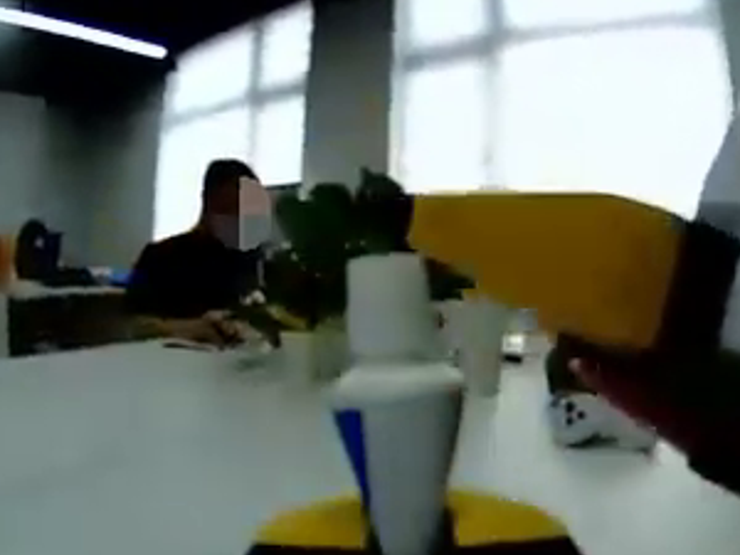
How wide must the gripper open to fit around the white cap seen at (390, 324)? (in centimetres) 1.5 cm.
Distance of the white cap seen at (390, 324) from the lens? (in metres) 0.088 m.
